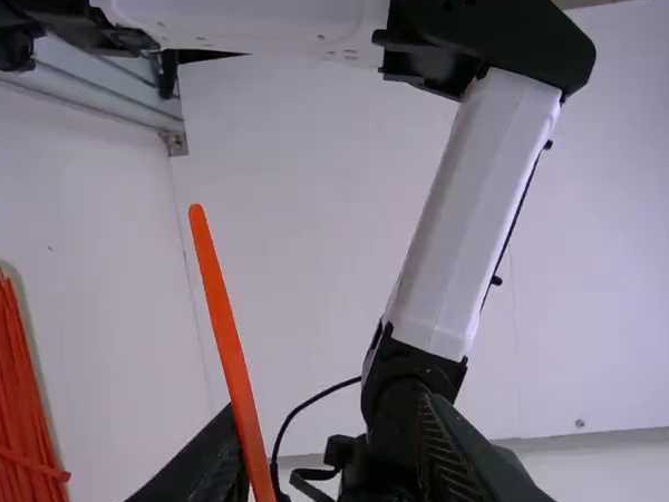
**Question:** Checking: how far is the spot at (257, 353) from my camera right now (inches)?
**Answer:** Approximately 33.0 in.

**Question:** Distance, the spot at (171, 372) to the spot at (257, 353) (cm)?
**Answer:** Approximately 17.3 cm.

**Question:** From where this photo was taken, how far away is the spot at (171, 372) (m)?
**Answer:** Approximately 0.715 m.

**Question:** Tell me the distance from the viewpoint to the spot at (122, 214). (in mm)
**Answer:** Approximately 622 mm.

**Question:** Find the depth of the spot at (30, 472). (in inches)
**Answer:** Approximately 15.8 in.

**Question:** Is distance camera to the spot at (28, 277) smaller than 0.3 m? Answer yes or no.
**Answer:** No.

